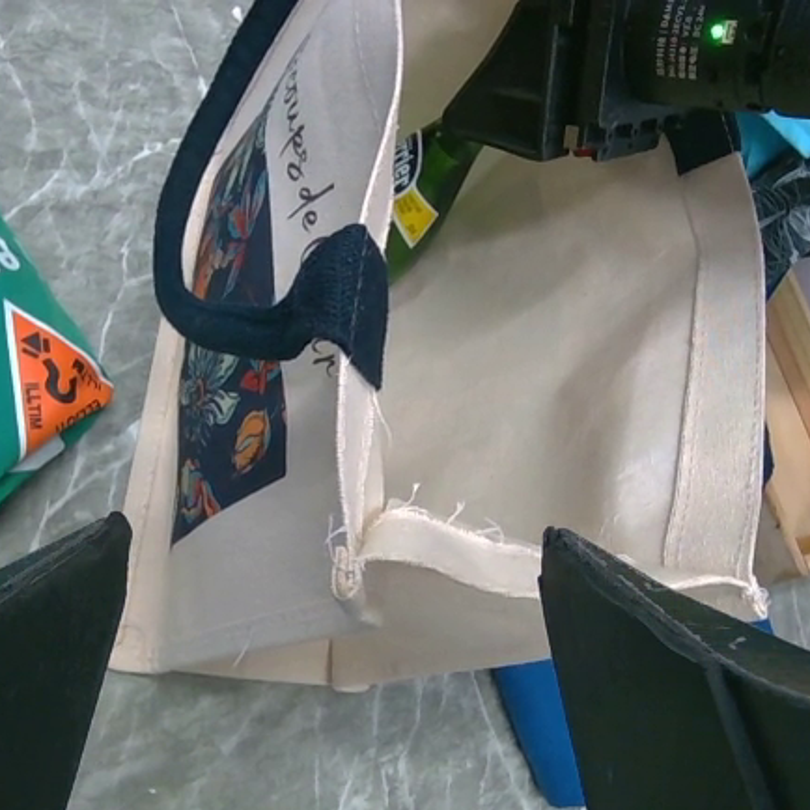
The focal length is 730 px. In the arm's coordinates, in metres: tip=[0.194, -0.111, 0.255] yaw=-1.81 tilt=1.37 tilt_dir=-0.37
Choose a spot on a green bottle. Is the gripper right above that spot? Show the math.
Green bottle: pixel (432, 163)
Going straight down, the gripper lands at: (72, 684)
Gap right in the image ~ 0.112 m
Gap up in the image ~ 0.266 m
Image right, in the arm's axes = (cos(yaw), sin(yaw)) = (cos(-1.81), sin(-1.81)) = (-0.237, -0.972)
Image up, in the arm's axes = (-sin(yaw), cos(yaw)) = (0.972, -0.237)
Move = gap right * image right + gap up * image up = 0.112 * (-0.237, -0.972) + 0.266 * (0.972, -0.237) = (0.232, -0.172) m
Goal = tip + move = (0.194, -0.111) + (0.232, -0.172) = (0.426, -0.283) m
Distance to move = sqrt(0.232**2 + (-0.172)**2) = 0.289 m
Lined up (within 0.02 m)? 0.289 >= 0.02, so no
